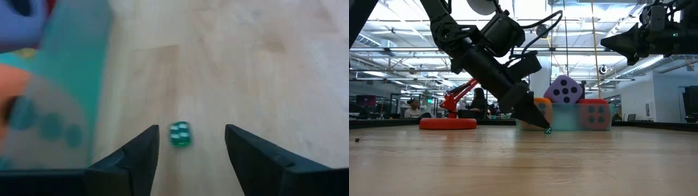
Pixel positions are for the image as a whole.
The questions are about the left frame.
Q: Can I get the width of the small green die at (180, 134)? In inches, please.
A: 0.6 inches
Q: Where along the depth axis is the small green die at (180, 134), counting from the camera? In inches, please.
A: 4.8 inches
